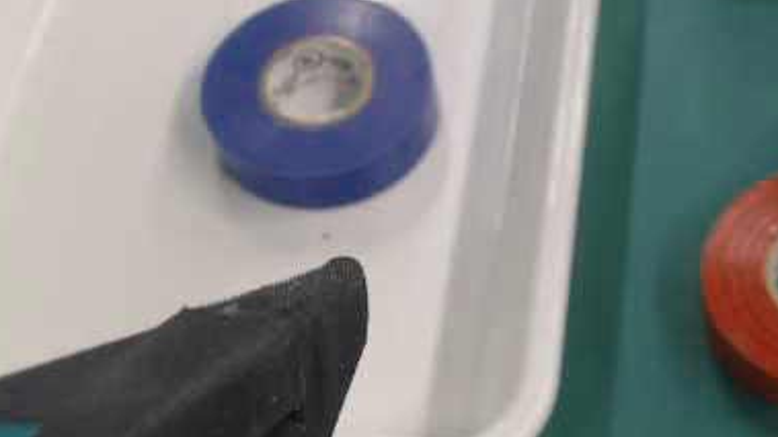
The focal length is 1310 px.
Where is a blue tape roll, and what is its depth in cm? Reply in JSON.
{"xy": [317, 101], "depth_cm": 43.3}
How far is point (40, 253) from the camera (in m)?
0.41
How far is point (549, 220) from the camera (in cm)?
36.6
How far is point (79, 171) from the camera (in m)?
0.43
